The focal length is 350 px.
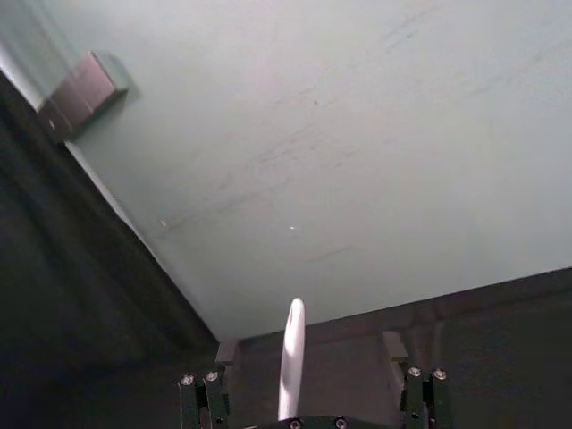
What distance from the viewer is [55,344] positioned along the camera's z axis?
837mm

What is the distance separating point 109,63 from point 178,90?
0.527 feet

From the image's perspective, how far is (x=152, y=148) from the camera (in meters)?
0.82

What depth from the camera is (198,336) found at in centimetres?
99.1

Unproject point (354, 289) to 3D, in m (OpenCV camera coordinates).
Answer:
(0.158, 0.170, 0.809)

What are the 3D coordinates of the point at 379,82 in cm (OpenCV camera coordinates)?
(16.2, -22.8, 60.4)

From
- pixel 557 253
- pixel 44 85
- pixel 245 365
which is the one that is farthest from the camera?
pixel 44 85

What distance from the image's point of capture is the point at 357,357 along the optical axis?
1.242 feet

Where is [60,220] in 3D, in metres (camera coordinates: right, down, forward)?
(-0.554, 0.013, 0.859)

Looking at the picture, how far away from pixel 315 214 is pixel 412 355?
1.441ft

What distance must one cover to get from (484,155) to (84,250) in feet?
3.01

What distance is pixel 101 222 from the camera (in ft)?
2.94

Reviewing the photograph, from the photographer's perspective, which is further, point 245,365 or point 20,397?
point 20,397

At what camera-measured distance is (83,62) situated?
72.7 centimetres

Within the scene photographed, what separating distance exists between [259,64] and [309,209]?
30.4 cm

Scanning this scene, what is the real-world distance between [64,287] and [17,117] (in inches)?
16.63

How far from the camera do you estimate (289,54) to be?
2.066 ft

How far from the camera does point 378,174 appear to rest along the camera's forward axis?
2.215ft

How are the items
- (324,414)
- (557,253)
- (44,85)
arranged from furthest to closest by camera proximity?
(44,85) > (557,253) > (324,414)

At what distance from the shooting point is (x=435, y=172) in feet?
2.10

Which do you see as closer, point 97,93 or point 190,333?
point 97,93

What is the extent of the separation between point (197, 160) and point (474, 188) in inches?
22.34

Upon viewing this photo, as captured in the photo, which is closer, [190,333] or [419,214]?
[419,214]
